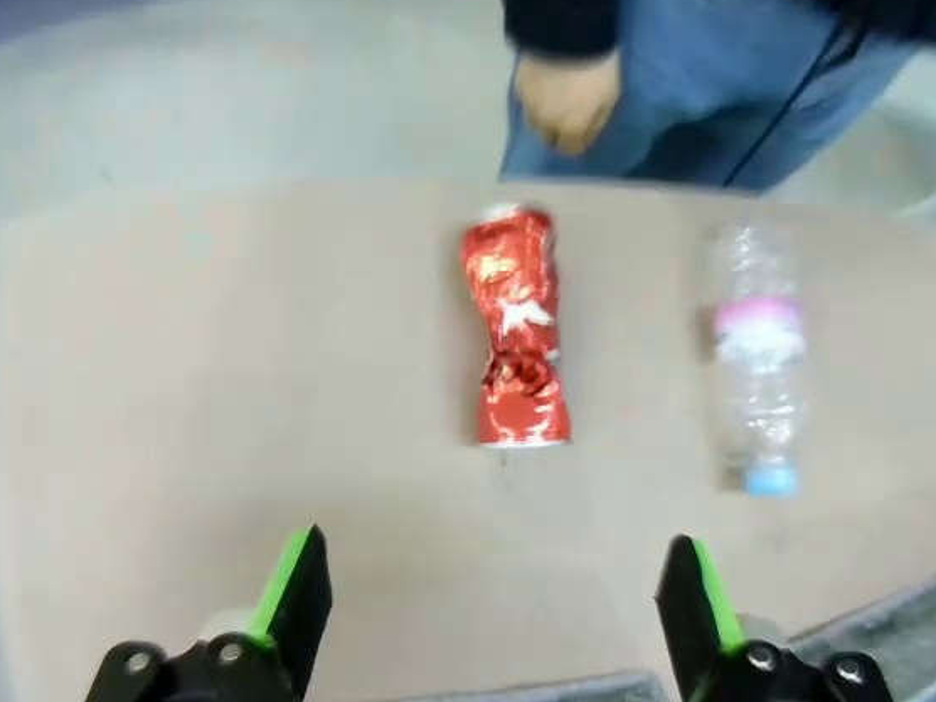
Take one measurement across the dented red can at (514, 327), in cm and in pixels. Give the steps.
Physical span ≈ 12.6 cm
Edges: (503, 206), (526, 444)
Span in the image = √((526 − 503)² + (444 − 206)²) = 239 px
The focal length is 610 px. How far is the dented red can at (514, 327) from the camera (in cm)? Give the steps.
Depth = focal length × physical span ÷ span in the image = 610 × 12.6 ÷ 239 = 32.2 cm
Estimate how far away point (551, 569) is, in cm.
33.7
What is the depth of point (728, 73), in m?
0.421
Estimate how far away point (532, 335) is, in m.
0.303
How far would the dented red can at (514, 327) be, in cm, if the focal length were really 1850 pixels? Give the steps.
Depth = focal length × physical span ÷ span in the image = 1850 × 12.6 ÷ 239 = 97.5 cm
